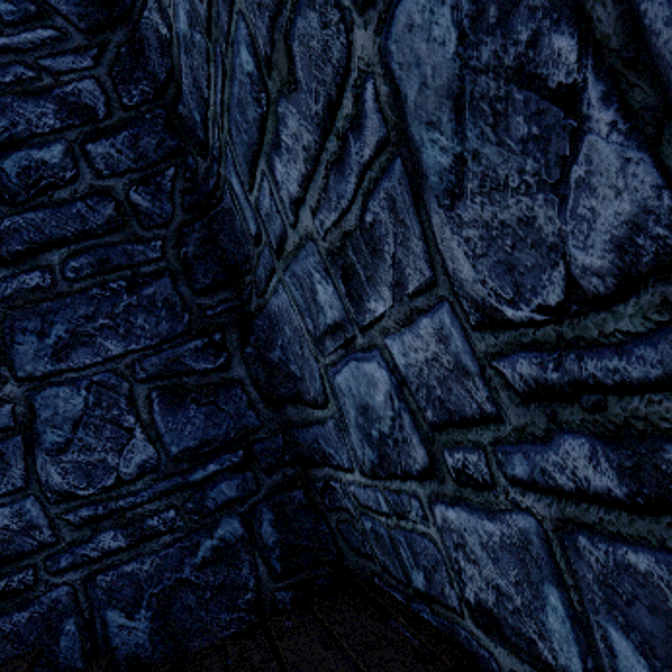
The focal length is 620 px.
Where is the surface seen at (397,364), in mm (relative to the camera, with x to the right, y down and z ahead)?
(228, 108, 2263)

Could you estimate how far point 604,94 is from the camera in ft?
3.25

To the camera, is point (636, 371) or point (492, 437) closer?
point (636, 371)

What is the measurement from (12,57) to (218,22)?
253 centimetres

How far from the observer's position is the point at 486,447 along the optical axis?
180 centimetres

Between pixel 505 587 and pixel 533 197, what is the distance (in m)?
1.36

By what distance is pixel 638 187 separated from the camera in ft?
3.23

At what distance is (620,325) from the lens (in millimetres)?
1116

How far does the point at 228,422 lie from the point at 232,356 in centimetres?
48

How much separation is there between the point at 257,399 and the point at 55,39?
3044 millimetres

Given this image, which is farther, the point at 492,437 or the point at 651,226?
the point at 492,437

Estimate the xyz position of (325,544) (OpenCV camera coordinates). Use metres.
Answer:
(-0.07, 1.51, 4.39)

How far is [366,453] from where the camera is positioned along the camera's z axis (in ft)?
10.2

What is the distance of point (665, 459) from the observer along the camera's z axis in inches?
43.9

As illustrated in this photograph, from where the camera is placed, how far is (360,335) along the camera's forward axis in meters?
2.56

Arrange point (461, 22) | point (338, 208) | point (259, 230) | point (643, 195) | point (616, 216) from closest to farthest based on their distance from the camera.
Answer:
1. point (643, 195)
2. point (616, 216)
3. point (461, 22)
4. point (338, 208)
5. point (259, 230)

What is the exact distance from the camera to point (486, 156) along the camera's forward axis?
4.39 ft

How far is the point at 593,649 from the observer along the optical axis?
1590mm

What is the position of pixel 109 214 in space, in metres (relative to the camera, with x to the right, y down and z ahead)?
(-1.63, -0.87, 4.61)

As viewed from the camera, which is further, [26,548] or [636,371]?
[26,548]

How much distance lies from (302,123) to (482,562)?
1.72m

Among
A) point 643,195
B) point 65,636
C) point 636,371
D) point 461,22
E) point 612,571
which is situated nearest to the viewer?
point 643,195

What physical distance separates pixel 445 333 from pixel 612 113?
89 cm
